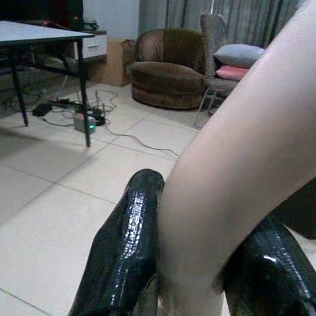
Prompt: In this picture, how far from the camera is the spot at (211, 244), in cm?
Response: 6.1

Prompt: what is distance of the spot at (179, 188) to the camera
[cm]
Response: 6.3

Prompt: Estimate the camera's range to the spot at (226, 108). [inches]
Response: 2.4

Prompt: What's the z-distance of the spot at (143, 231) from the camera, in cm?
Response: 5.8

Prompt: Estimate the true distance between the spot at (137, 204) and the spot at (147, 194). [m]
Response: 0.005

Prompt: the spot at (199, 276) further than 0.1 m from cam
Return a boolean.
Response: false

